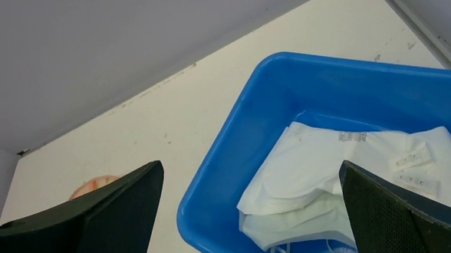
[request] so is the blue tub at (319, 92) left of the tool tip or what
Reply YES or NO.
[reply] NO.
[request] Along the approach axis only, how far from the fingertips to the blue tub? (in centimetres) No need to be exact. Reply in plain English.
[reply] Counting only the direction the gripper points, the blue tub is ahead of the jaw tips by 26 cm.
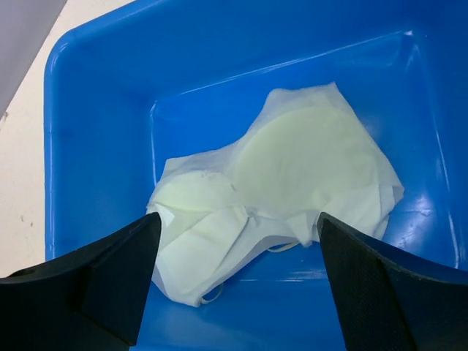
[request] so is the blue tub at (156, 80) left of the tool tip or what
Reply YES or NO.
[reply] YES.
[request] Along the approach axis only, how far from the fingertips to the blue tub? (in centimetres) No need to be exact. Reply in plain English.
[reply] Counting only the direction the gripper points, the blue tub is ahead of the jaw tips by 23 cm.
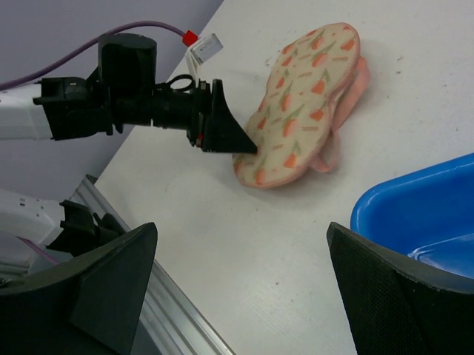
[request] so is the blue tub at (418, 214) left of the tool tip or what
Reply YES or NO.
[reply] NO.
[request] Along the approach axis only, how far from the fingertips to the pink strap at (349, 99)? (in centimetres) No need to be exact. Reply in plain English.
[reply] Counting only the direction the gripper points, the pink strap at (349, 99) is ahead of the jaw tips by 29 cm.
